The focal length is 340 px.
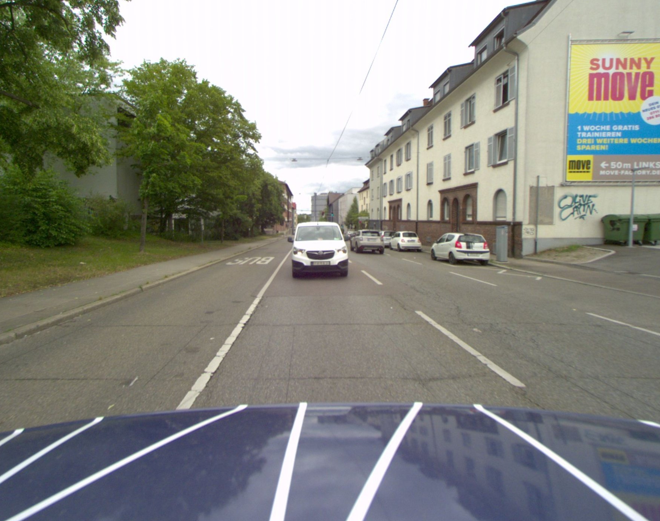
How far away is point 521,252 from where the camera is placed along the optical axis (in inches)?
688

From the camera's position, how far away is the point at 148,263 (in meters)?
13.7

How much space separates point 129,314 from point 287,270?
7316 mm

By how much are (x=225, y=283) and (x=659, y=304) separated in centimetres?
1122

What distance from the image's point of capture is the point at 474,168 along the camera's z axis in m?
24.7

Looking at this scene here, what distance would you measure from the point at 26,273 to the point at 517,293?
1358cm

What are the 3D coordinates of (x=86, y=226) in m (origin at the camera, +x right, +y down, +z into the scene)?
(-10.19, -1.42, 13.32)

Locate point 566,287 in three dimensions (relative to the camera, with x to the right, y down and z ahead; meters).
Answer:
(7.25, 0.78, 11.25)

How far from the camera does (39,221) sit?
11389mm

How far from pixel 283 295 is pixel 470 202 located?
18.4 meters

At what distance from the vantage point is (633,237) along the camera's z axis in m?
16.2

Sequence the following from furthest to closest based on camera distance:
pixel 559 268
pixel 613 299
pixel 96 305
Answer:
pixel 559 268
pixel 613 299
pixel 96 305

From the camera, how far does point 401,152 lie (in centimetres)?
3865

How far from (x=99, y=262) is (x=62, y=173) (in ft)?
43.7

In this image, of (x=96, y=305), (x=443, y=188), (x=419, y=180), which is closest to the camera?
(x=96, y=305)

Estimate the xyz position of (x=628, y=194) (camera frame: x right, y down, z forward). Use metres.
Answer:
(14.15, -3.21, 17.25)

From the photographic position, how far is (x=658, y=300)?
30.3 ft

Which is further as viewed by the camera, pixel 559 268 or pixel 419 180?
pixel 419 180

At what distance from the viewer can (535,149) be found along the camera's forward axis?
1666cm

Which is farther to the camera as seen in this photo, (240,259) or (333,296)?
(240,259)

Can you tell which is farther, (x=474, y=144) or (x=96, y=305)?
(x=474, y=144)

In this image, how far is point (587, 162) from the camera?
1678 cm

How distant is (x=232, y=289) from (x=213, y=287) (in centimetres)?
64
